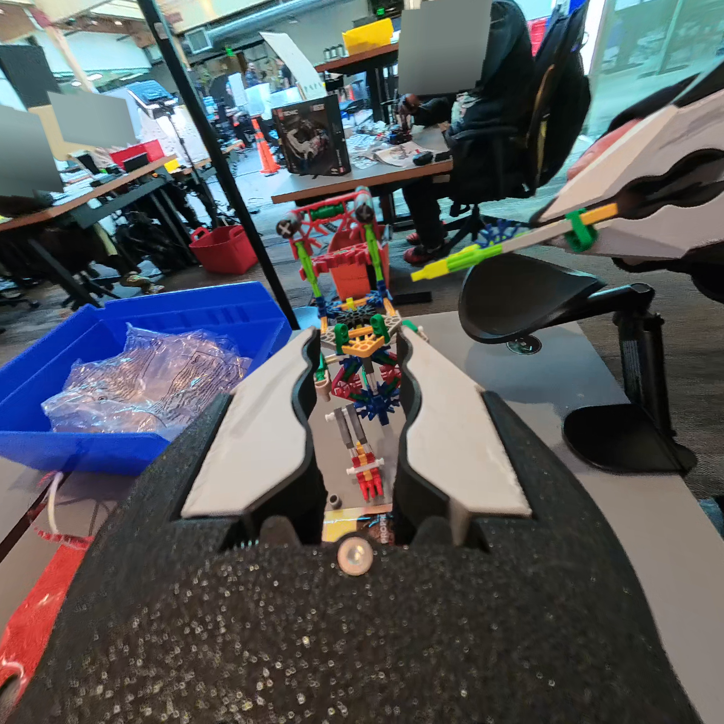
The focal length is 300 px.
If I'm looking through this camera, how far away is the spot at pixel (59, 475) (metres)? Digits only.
0.26
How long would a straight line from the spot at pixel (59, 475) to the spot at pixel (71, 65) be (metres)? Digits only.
7.26
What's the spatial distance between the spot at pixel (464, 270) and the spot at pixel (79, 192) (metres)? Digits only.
2.19
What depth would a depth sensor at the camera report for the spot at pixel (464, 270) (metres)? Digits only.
1.80
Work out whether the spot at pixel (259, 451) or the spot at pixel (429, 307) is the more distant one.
spot at pixel (429, 307)
